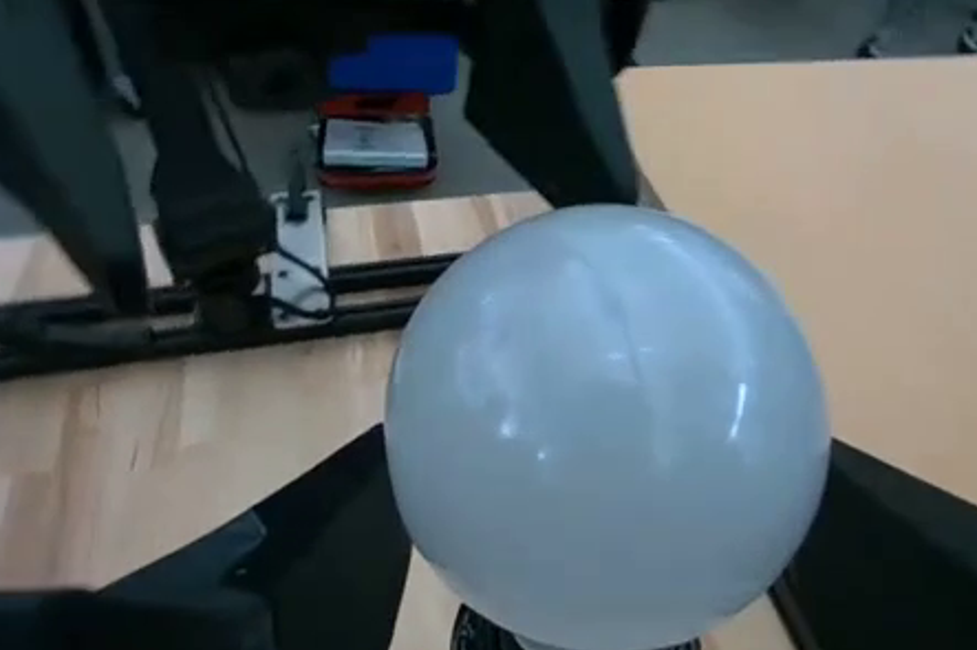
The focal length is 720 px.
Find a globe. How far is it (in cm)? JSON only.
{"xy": [609, 432], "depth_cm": 7.8}
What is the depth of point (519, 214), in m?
0.78
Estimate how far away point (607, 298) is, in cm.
8.3
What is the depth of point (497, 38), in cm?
14.5
